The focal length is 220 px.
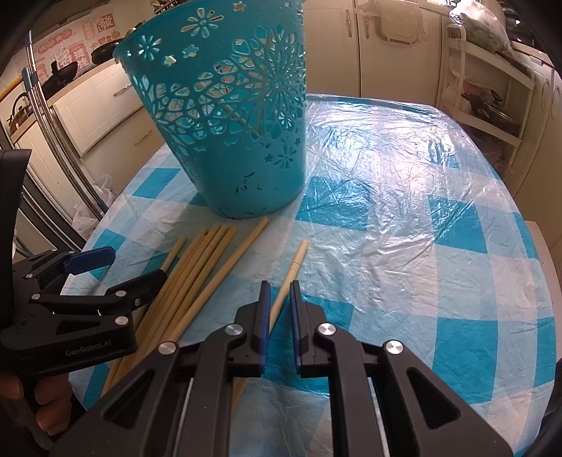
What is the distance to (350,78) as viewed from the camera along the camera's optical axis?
752mm

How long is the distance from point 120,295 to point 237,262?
0.273 ft

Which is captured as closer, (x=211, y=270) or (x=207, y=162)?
(x=207, y=162)

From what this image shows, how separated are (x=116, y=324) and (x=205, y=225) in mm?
116

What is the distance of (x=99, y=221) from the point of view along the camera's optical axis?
1.730 feet

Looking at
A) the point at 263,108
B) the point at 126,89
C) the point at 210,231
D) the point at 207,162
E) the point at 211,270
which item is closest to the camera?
the point at 263,108

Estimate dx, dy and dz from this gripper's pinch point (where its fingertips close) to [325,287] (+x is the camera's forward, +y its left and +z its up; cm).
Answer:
(0.0, -2.6, 0.5)

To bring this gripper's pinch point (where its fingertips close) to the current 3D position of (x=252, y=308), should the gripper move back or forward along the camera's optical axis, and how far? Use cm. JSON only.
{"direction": "back", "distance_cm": 3.3}

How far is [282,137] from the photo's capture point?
130 millimetres

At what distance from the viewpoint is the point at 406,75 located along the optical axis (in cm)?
61.8

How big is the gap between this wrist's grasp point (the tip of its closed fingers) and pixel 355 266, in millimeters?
51

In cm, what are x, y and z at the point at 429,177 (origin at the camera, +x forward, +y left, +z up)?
(17.3, -14.8, 5.8)

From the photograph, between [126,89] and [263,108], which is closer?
[263,108]

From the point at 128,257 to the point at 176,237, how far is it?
0.058 meters

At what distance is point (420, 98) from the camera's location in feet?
2.192

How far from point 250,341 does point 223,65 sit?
0.123m

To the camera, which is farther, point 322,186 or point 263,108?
point 322,186

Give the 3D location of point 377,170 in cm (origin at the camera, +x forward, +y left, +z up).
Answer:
(18.9, -9.4, 6.3)

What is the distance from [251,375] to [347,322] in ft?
0.220

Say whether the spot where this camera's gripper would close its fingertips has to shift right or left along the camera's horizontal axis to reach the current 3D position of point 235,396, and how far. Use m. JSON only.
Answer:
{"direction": "left", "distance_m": 0.026}

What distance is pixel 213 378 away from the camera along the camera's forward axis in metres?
0.053

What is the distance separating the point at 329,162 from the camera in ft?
0.676

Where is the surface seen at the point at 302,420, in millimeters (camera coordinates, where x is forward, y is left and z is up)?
(81, -11, -96)

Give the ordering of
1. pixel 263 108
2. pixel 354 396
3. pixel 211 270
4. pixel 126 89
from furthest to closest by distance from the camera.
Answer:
pixel 126 89, pixel 211 270, pixel 263 108, pixel 354 396

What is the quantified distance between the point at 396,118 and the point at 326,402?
0.338m

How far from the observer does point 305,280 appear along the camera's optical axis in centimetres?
13.4

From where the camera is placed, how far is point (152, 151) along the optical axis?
3.549ft
